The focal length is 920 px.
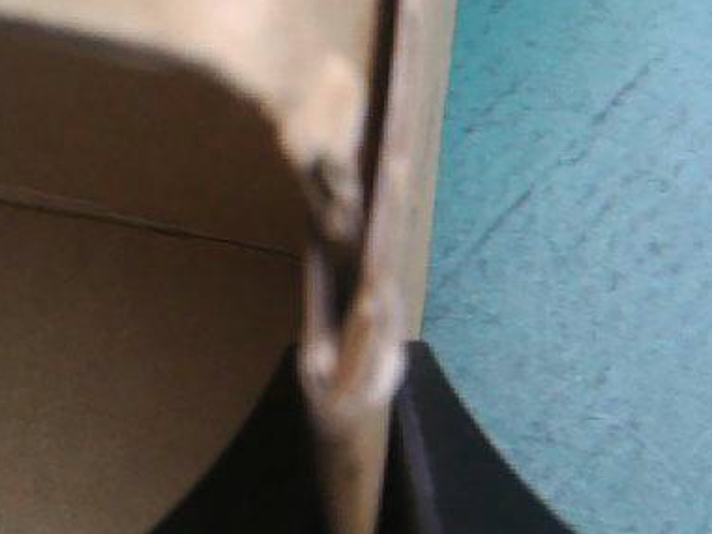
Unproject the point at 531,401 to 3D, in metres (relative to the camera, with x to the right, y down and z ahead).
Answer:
(0.045, 0.034, 0.243)

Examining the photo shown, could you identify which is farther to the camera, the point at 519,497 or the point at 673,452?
the point at 673,452

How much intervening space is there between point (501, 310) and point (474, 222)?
2.6 centimetres

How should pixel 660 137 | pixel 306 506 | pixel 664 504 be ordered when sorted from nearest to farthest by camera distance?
pixel 306 506
pixel 664 504
pixel 660 137

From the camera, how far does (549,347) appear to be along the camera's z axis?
247mm

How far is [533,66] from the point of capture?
0.897 feet

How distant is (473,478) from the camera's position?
3.48 inches

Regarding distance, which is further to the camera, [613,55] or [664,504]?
[613,55]

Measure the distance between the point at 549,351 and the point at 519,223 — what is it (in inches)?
1.42

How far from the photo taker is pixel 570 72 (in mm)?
273

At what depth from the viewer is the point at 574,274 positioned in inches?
9.96

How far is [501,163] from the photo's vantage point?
264 mm

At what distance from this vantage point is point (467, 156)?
0.869 ft

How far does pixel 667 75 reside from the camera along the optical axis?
0.889ft

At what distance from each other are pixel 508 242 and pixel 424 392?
15.5cm

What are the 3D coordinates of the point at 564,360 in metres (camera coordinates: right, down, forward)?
(0.054, 0.024, 0.245)

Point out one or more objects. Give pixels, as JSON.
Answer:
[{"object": "board", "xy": [358, 321]}]
